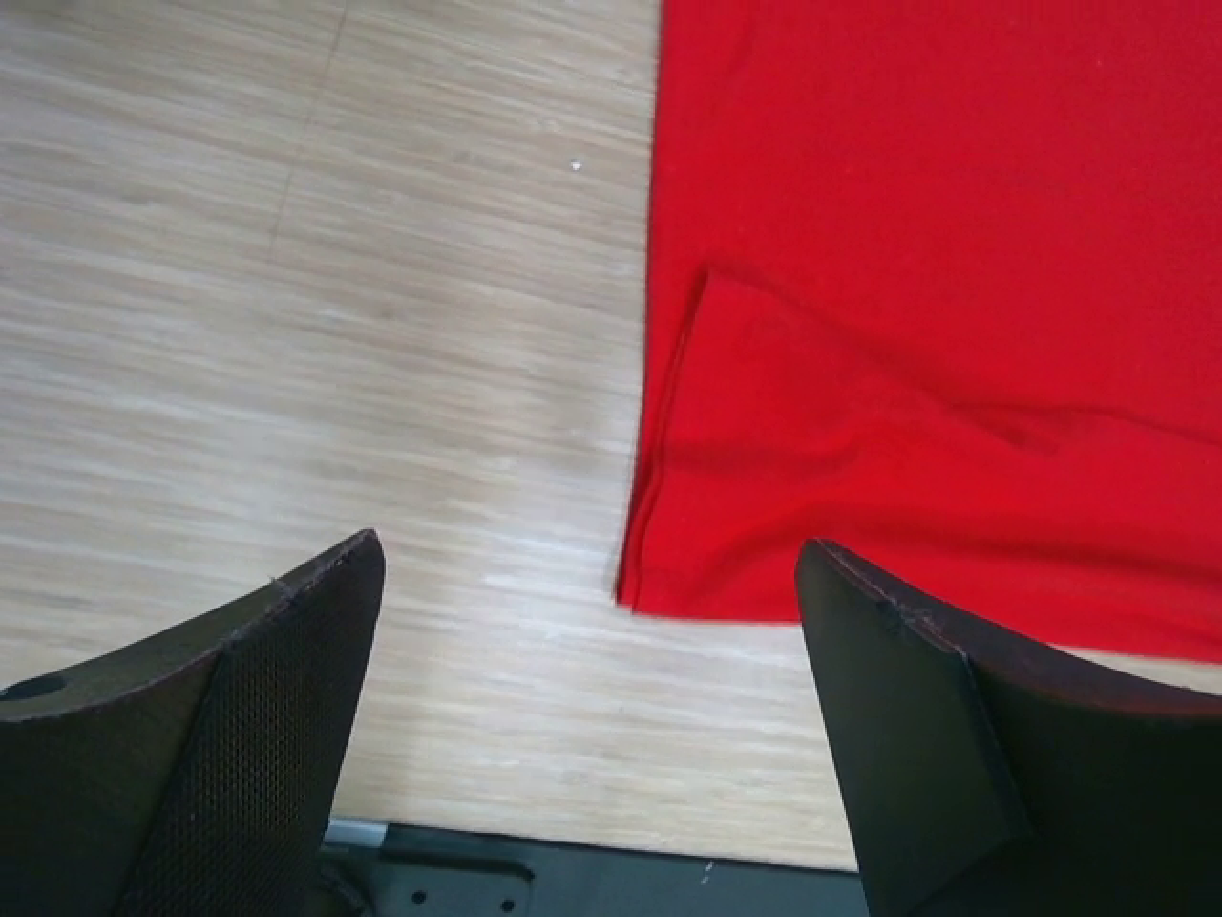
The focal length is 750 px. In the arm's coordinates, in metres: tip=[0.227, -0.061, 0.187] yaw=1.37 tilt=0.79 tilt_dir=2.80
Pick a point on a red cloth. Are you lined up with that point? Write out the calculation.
Red cloth: pixel (936, 348)
Where the gripper would land if it went straight down: (538, 466)
Offset right in the picture ≈ 0.181 m
Offset up in the picture ≈ 0.052 m
Picture right, in the arm's axes = (cos(yaw), sin(yaw)) = (cos(1.37), sin(1.37)) = (0.199, 0.980)
Picture up, in the arm's axes = (-sin(yaw), cos(yaw)) = (-0.980, 0.199)
Move = offset right × picture right + offset up × picture up = 0.181 × (0.199, 0.980) + 0.052 × (-0.980, 0.199) = (-0.015, 0.188) m
Goal = tip + move = (0.227, -0.061) + (-0.015, 0.188) = (0.212, 0.127) m
Distance to move = √((-0.015)² + 0.188²) = 0.189 m
Lined up (within 0.02 m)? 0.189 ≥ 0.02, so no
